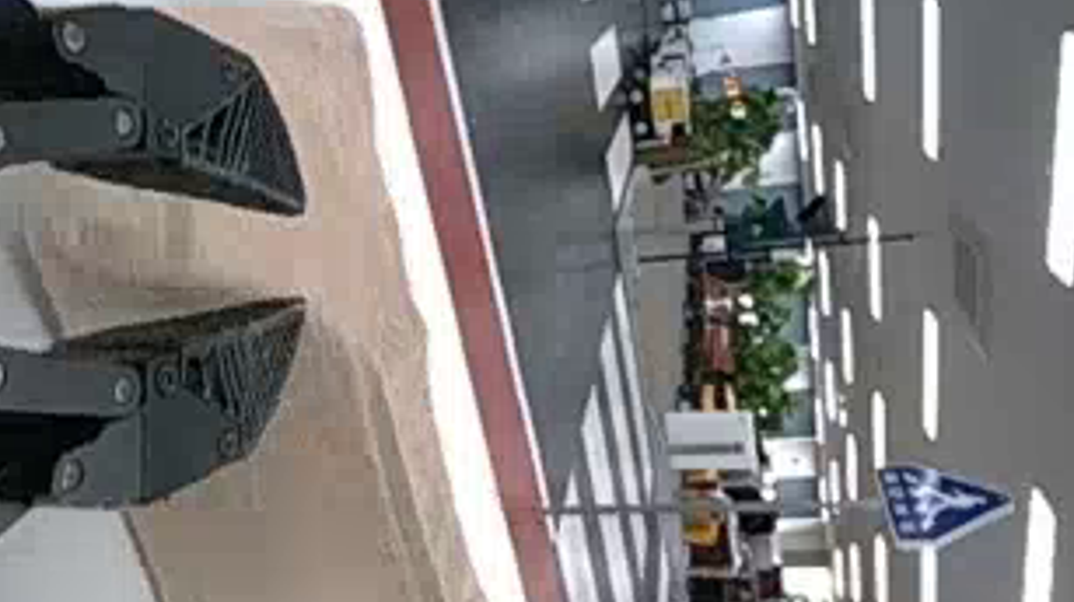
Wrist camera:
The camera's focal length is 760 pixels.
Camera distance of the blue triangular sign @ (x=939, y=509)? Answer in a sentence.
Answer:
Seen from the camera, the blue triangular sign @ (x=939, y=509) lies at a depth of 3.08 meters.
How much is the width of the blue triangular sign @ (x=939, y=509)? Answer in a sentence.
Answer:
The width of the blue triangular sign @ (x=939, y=509) is 0.49 meters.
